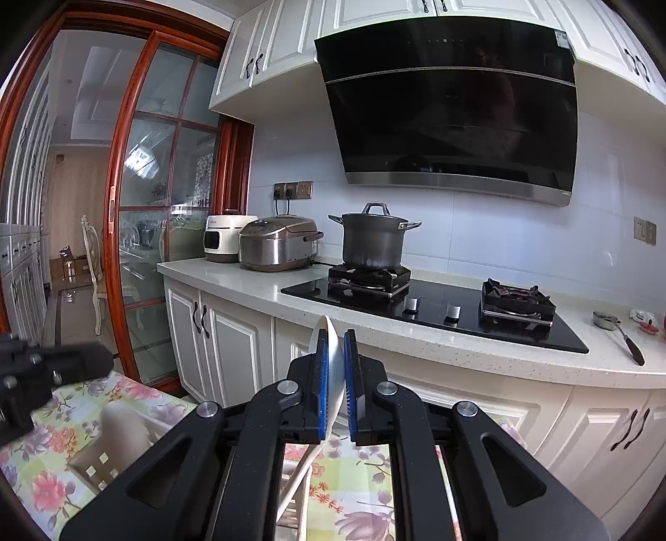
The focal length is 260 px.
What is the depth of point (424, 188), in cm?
95.1
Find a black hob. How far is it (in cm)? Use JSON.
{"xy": [436, 295], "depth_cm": 73.5}
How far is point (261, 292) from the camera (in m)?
0.69
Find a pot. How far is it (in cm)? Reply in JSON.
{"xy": [373, 237], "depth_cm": 72.0}
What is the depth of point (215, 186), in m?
1.36
